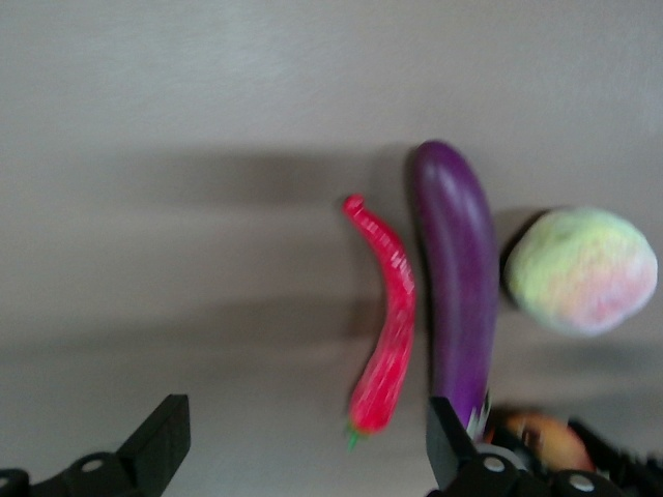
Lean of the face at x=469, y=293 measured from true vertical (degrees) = 81
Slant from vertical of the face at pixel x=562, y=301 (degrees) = 49
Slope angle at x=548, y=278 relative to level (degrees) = 63
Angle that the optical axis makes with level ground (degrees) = 69
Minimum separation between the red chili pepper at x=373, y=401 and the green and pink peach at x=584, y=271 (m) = 0.061
